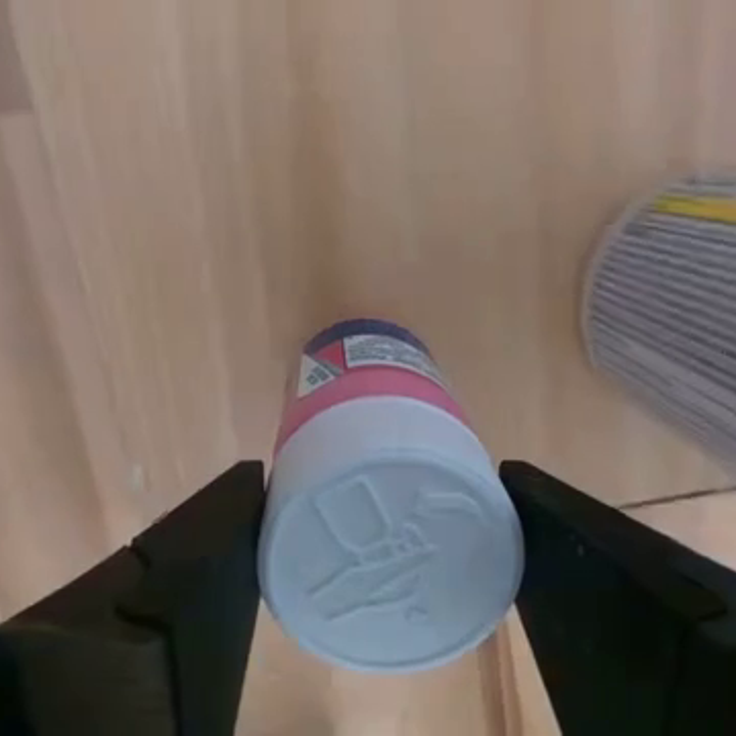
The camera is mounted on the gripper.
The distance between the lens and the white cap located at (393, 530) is 90 mm.
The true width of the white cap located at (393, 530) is 36 mm.
